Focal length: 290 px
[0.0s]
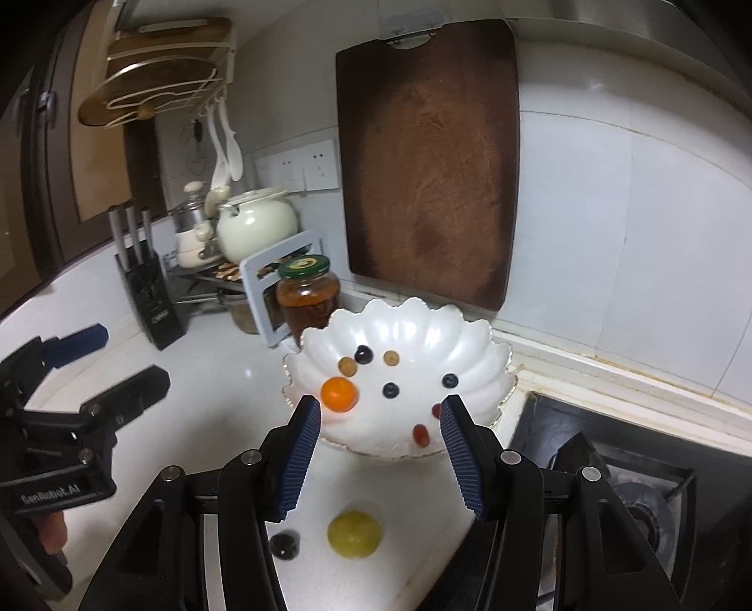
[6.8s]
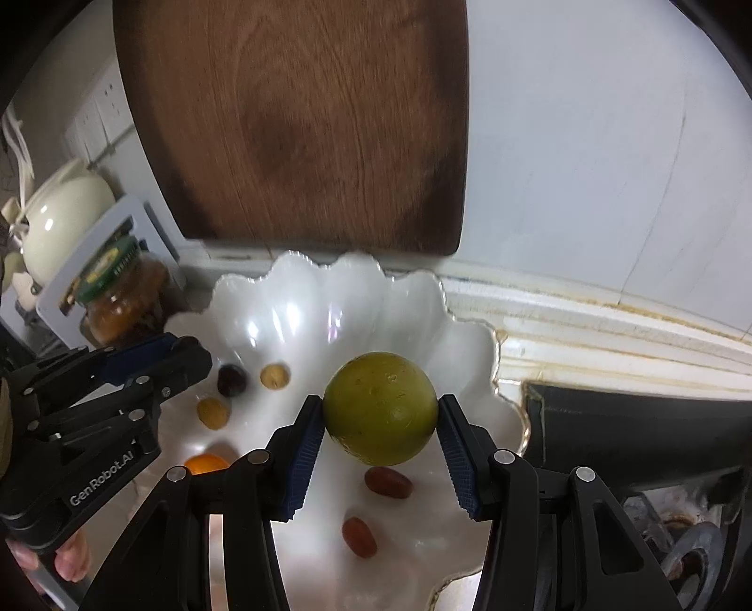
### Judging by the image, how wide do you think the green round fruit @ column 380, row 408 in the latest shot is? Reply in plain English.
Probably around 1.8 in.

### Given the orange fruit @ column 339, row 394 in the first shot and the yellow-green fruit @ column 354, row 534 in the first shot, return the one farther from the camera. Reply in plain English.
Farther: the orange fruit

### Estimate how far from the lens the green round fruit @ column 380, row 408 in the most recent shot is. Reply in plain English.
Somewhere near 3.9 in.

